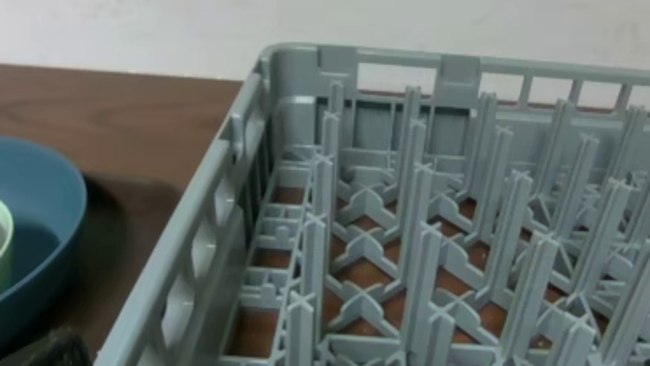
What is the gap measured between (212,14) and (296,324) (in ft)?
1.428

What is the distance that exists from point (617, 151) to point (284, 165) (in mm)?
256

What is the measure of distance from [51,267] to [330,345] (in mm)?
147

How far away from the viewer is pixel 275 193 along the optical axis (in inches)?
16.94

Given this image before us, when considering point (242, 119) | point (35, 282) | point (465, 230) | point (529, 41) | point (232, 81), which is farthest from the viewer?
point (232, 81)

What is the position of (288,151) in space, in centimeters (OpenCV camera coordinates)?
(-2.8, -2.5, 45.6)

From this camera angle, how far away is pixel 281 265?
357mm

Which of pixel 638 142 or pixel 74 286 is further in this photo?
pixel 638 142

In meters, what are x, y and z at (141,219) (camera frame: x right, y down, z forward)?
(-0.127, 0.025, 0.403)

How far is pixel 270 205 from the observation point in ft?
1.305

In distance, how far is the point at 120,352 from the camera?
0.594 feet

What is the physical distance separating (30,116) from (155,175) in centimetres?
16.5

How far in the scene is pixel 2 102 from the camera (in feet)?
1.809

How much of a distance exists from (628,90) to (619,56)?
16.9 centimetres

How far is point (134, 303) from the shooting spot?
198 mm

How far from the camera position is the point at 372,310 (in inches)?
12.24

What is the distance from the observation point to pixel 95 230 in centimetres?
39.2

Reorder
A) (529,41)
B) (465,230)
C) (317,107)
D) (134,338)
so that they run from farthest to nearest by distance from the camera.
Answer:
(529,41) → (317,107) → (465,230) → (134,338)

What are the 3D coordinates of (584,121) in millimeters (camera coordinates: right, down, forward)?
(203, -48, 431)

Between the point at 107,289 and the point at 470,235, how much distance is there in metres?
0.234

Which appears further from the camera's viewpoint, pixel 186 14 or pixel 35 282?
pixel 186 14

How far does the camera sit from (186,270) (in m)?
0.241
